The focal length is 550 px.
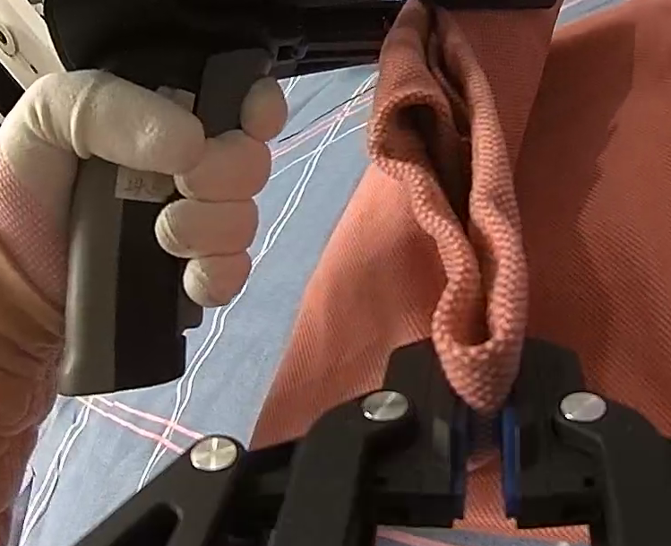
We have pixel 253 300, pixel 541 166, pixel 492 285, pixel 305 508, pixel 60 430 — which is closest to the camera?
pixel 305 508

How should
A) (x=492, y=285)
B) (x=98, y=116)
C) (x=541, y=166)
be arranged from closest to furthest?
(x=492, y=285) → (x=98, y=116) → (x=541, y=166)

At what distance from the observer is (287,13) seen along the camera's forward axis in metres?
0.155

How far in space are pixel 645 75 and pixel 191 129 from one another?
0.182 metres

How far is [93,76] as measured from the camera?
0.144 m

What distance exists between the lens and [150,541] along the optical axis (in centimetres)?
7.1

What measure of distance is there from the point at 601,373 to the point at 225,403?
0.233 meters

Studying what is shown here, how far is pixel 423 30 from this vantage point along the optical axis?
0.549 feet

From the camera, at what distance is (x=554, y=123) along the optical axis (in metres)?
0.225

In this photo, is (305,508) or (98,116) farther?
(98,116)

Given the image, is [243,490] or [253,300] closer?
[243,490]

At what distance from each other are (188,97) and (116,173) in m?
0.032

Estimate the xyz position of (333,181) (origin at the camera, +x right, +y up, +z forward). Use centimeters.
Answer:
(-0.2, 6.9, 41.9)

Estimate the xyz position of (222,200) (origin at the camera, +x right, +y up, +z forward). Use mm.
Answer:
(-34, 21, 164)

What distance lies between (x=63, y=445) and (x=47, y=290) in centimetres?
51.6

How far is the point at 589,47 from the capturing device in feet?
0.768

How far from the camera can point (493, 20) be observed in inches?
7.07

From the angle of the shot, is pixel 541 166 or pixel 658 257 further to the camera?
pixel 541 166

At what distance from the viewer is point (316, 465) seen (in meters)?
0.077

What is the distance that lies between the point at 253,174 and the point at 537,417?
0.373 ft

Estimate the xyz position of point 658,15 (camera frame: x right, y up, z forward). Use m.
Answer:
(0.149, 0.119, 0.206)

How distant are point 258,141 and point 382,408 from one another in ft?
0.352

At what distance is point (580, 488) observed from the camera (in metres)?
0.071
